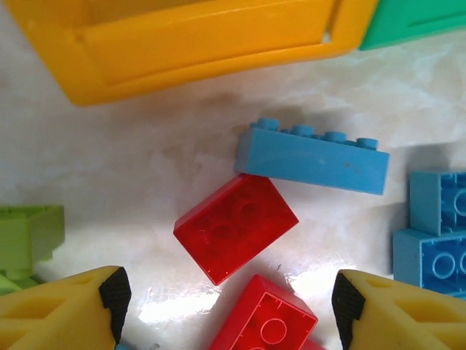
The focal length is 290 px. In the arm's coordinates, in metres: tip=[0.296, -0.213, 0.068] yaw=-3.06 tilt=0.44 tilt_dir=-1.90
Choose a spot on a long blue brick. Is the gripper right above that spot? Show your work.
Long blue brick: pixel (293, 154)
Going straight down, the gripper lands at: (216, 250)
Gap right in the picture ~ 0.031 m
Gap up in the picture ~ 0.043 m
Picture right, in the arm's axes = (cos(yaw), sin(yaw)) = (cos(-3.06), sin(-3.06)) = (-0.997, -0.082)
Picture up, in the arm's axes = (-sin(yaw), cos(yaw)) = (0.082, -0.997)
Move = gap right * picture right + gap up * picture up = 0.031 * (-0.997, -0.082) + 0.043 * (0.082, -0.997) = (-0.027, -0.045) m
Goal = tip + move = (0.296, -0.213) + (-0.027, -0.045) = (0.269, -0.258) m
Length of the move = sqrt((-0.027)**2 + (-0.045)**2) = 0.052 m
Lined up (within 0.02 m)? 0.052 >= 0.02, so no
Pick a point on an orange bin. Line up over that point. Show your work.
Orange bin: pixel (109, 50)
Going straight down, the gripper lands at: (216, 250)
Gap right in the picture ~ -0.040 m
Gap up in the picture ~ 0.077 m
Picture right, in the arm's axes = (cos(yaw), sin(yaw)) = (cos(-3.06), sin(-3.06)) = (-0.997, -0.082)
Picture up, in the arm's axes = (-sin(yaw), cos(yaw)) = (0.082, -0.997)
Move = gap right * picture right + gap up * picture up = -0.040 * (-0.997, -0.082) + 0.077 * (0.082, -0.997) = (0.046, -0.073) m
Goal = tip + move = (0.296, -0.213) + (0.046, -0.073) = (0.342, -0.286) m
Length of the move = sqrt(0.046**2 + (-0.073)**2) = 0.086 m
Lined up to begin with (within 0.02 m)? 0.086 >= 0.02, so no
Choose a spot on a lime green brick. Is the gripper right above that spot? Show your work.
Lime green brick: pixel (31, 230)
Going straight down, the gripper lands at: (216, 250)
Gap right in the picture ~ -0.073 m
Gap up in the picture ~ 0.013 m
Picture right, in the arm's axes = (cos(yaw), sin(yaw)) = (cos(-3.06), sin(-3.06)) = (-0.997, -0.082)
Picture up, in the arm's axes = (-sin(yaw), cos(yaw)) = (0.082, -0.997)
Move = gap right * picture right + gap up * picture up = -0.073 * (-0.997, -0.082) + 0.013 * (0.082, -0.997) = (0.074, -0.007) m
Goal = tip + move = (0.296, -0.213) + (0.074, -0.007) = (0.370, -0.220) m
Length of the move = sqrt(0.074**2 + (-0.007)**2) = 0.074 m
Lined up (within 0.02 m)? 0.074 >= 0.02, so no
